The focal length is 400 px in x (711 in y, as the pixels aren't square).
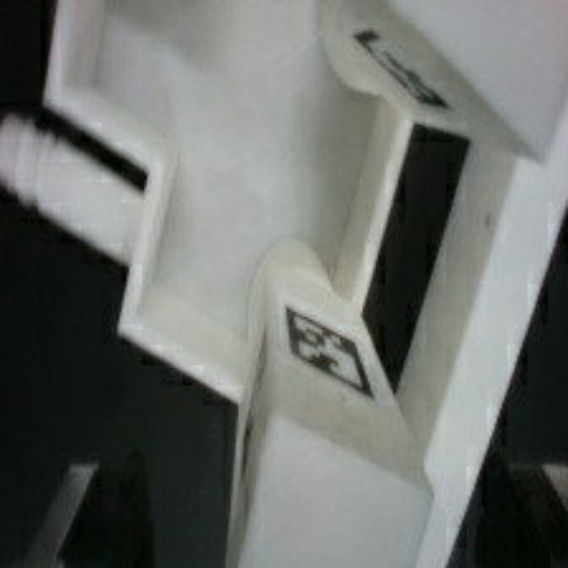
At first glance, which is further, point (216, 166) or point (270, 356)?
point (216, 166)

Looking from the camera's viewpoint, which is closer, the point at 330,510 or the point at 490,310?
the point at 330,510

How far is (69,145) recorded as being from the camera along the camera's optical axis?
0.141 m

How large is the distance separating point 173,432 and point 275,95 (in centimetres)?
8.4

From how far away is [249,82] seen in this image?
0.141m

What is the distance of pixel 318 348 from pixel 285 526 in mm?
30

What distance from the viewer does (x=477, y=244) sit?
137mm

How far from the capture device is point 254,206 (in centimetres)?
14.8

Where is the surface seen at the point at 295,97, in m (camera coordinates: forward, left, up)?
(0.143, -0.003, 0.036)

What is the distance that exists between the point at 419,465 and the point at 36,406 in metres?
0.145

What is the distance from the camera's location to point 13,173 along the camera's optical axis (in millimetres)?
125

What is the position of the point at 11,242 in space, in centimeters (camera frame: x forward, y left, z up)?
(14.4, 9.9, 0.8)

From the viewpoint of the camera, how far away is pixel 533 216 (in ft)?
0.416

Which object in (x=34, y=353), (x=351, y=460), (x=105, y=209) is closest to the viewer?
(x=351, y=460)

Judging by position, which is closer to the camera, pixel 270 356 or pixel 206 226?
pixel 270 356

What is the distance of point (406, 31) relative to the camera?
0.065 meters

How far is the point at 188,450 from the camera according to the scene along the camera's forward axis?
16.2 centimetres

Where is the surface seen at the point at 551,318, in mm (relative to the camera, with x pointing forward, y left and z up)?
(167, -110, -9)

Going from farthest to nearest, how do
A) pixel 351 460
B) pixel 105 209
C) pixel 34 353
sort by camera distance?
pixel 34 353
pixel 105 209
pixel 351 460

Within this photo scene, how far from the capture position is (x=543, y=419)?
0.574 feet

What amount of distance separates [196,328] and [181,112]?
43mm

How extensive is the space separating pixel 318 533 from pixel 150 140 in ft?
0.289
